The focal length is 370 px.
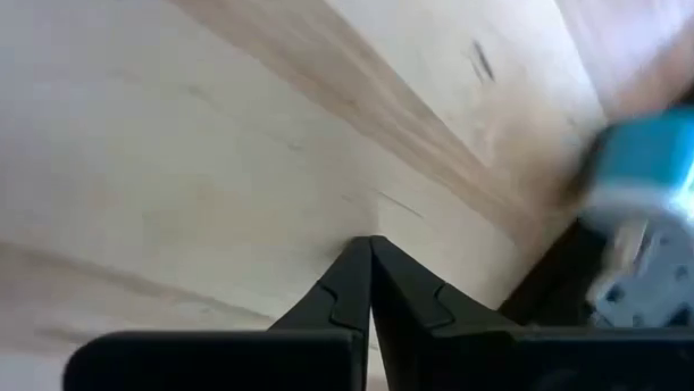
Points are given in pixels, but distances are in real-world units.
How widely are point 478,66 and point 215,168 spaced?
7.8 centimetres

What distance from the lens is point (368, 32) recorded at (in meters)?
0.091

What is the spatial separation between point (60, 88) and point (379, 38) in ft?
0.230

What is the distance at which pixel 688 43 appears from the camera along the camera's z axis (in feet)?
0.461

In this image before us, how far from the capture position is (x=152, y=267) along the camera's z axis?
0.313 feet

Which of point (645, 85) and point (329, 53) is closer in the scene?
point (329, 53)

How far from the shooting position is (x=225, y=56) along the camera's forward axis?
81mm

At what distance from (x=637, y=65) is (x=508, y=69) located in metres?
0.061

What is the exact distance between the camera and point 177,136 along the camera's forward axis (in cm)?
8.4

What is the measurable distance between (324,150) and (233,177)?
2.4 cm

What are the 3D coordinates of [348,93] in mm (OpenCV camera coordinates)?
(0, -26, 96)

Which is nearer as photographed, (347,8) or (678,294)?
(347,8)

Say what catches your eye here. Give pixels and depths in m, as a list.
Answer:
- teal block (650,174): 0.136 m

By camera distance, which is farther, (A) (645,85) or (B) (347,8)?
(A) (645,85)

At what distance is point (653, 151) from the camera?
13.6 centimetres

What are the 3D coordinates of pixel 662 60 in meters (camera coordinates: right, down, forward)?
(0.117, -0.050, 0.138)

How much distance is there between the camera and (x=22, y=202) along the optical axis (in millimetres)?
76

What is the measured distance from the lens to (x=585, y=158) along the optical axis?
14.6 centimetres
